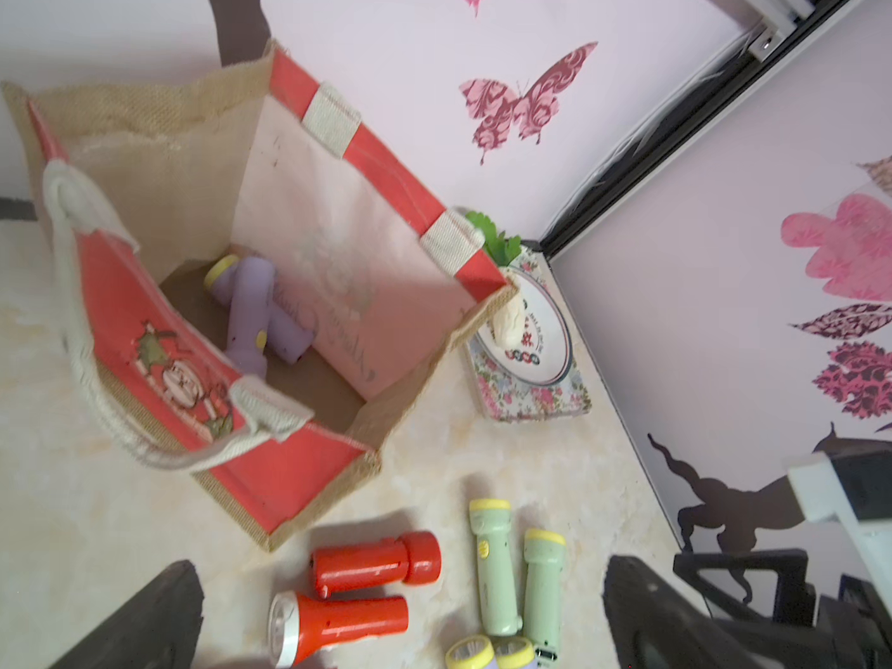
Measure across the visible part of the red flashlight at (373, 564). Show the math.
Real size ≈ 12.1 cm
Edges: (313, 574), (440, 554)
Apparent size = √((440 - 313)² + (574 - 554)²) = 129 px
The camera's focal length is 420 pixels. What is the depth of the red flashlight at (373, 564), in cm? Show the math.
Distance from the camera = focal length · real size / apparent size = 420 · 12.1 / 129 = 39.4 cm
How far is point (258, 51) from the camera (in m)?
0.403
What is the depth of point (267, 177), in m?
0.374
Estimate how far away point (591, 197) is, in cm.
78.7
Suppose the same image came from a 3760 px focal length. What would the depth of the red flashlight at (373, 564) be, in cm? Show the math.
Distance from the camera = focal length · real size / apparent size = 3760 · 12.1 / 129 = 352.7 cm
